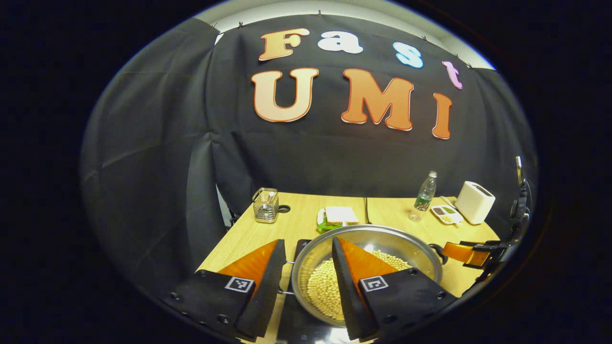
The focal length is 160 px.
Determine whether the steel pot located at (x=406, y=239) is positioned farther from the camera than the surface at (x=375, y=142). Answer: No
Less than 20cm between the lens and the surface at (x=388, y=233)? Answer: No
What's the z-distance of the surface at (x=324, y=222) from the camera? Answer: 0.456m
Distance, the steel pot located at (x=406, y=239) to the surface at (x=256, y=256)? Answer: 0.296m
